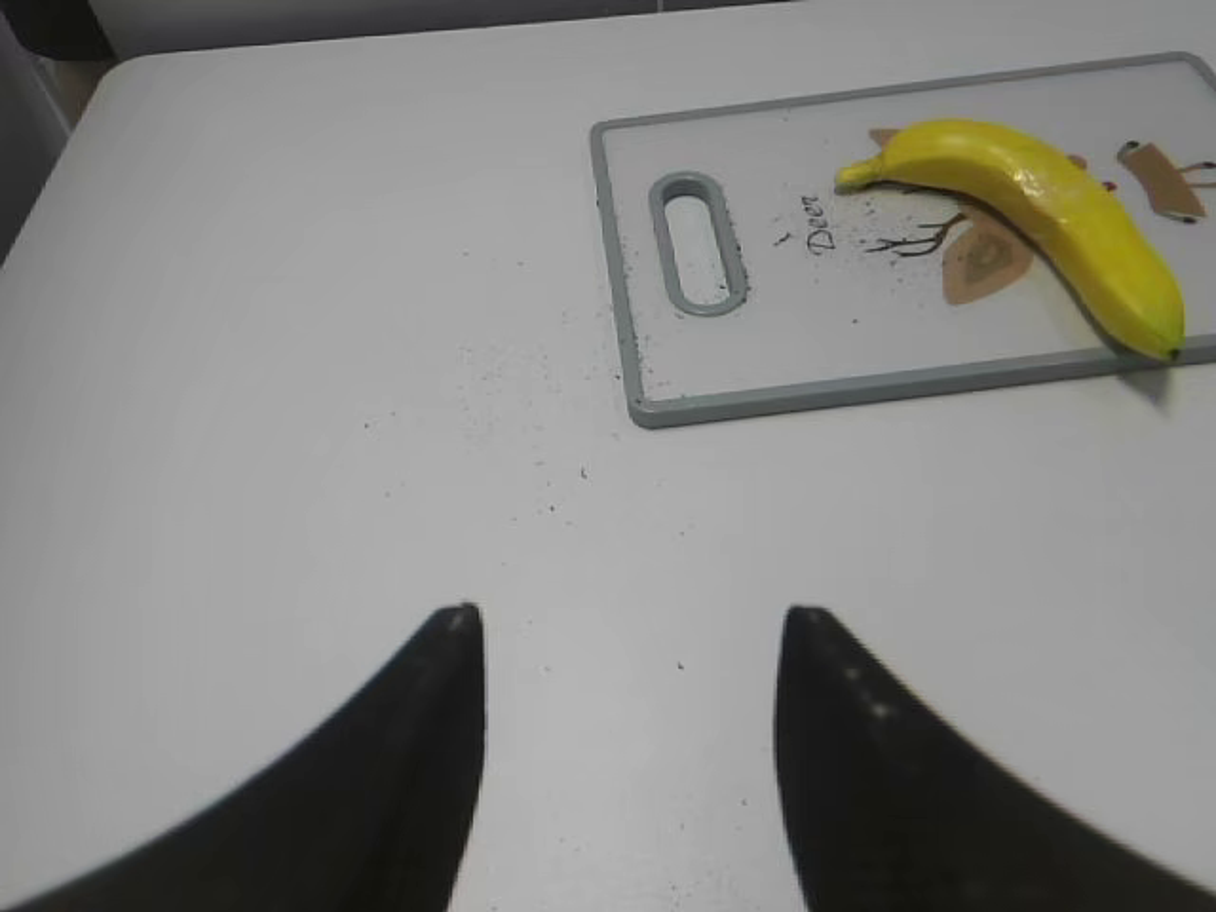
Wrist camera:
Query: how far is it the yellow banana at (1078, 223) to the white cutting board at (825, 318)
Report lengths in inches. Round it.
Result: 5 inches.
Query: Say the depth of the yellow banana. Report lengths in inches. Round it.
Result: 17 inches.
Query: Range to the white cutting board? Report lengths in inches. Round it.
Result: 18 inches.
